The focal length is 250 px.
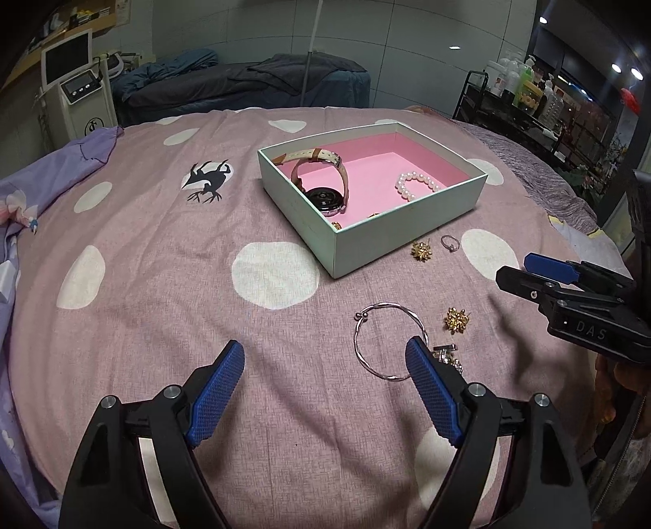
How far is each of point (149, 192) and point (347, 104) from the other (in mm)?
890

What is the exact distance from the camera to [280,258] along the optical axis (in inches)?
7.67

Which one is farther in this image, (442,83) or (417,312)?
(442,83)

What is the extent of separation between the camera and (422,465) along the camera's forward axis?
10.3cm

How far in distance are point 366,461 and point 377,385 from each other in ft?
0.15

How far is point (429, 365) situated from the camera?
8.8 centimetres

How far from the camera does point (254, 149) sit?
1.008 feet

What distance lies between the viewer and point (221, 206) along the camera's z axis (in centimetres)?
22.9

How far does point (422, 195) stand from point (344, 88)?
2.652 feet

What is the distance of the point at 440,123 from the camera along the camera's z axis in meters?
0.43

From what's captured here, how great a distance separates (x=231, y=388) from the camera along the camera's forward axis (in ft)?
0.32

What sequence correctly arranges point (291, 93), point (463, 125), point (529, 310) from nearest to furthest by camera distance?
1. point (529, 310)
2. point (463, 125)
3. point (291, 93)

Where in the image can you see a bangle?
[389, 342]

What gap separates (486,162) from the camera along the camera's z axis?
0.32 metres

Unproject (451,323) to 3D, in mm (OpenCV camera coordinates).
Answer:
(90, 35, 159)

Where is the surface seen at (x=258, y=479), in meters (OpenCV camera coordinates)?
(-0.036, 0.110, 0.097)

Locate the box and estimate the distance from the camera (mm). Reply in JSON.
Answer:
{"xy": [407, 238], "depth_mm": 205}

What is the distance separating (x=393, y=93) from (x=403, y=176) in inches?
49.58

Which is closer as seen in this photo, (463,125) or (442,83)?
(463,125)
